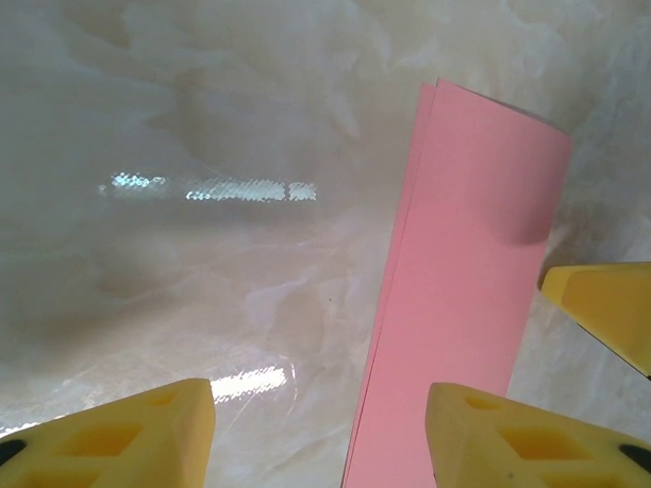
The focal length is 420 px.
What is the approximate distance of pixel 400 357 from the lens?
17.0 centimetres

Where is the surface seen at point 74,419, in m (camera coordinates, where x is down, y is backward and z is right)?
(0.030, -0.069, -0.043)

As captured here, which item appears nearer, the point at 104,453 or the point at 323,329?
the point at 104,453

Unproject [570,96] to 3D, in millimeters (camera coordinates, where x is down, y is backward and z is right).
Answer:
(-69, -198, 115)

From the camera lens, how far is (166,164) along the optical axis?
10.6 centimetres

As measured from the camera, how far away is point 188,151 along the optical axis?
108 millimetres

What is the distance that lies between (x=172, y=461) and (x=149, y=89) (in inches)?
3.23

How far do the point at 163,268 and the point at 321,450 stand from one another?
3.72 inches

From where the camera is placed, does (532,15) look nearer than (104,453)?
No

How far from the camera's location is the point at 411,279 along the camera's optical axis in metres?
0.16

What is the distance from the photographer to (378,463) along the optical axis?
0.576ft

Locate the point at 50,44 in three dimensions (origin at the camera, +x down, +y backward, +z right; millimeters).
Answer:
(-43, -88, -59)

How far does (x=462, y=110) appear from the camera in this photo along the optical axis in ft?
0.52

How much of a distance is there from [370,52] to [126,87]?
0.07 meters

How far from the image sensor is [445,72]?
151 mm

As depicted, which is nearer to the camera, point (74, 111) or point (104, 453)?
point (104, 453)

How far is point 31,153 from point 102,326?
4.4 cm

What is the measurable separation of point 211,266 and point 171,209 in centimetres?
1.9

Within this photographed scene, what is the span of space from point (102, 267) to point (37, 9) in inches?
2.26

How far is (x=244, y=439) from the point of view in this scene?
136mm

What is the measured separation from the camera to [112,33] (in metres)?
0.09

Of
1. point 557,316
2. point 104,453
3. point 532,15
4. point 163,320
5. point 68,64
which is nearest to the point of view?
point 104,453

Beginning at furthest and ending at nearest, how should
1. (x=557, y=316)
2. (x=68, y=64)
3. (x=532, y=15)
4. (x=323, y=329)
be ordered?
(x=557, y=316), (x=532, y=15), (x=323, y=329), (x=68, y=64)
